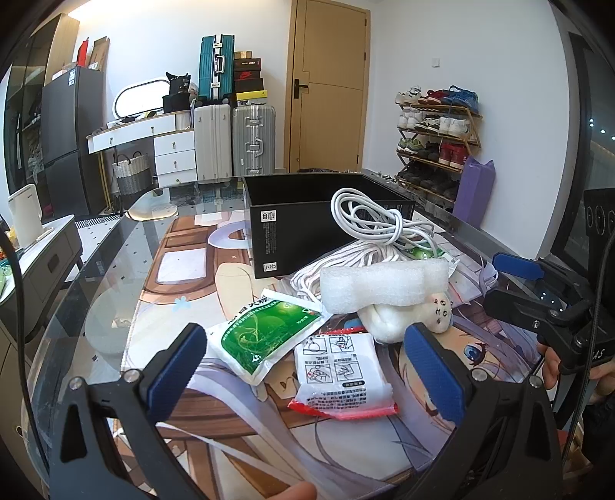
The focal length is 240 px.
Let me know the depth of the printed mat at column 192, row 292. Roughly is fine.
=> 8 inches.
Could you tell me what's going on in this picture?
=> Gripper jaws with blue pads reach over a cluttered glass table with an illustrated mat, in a room with a wooden door and furniture along the walls.
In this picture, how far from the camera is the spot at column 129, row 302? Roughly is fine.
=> 7 inches.
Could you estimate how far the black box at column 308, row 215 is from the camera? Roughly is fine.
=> 8 inches.
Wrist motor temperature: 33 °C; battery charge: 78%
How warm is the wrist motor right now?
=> It's at 33 °C.
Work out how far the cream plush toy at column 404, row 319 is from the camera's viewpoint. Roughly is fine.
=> 6 inches.
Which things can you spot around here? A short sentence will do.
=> I can see an open black box, coiled white cable, two packets, a piece of white foam, suitcases and a shelf of shoes.
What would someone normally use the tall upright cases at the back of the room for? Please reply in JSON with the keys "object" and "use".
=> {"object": "suitcase", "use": "carrying clothes and belongings when travelling"}
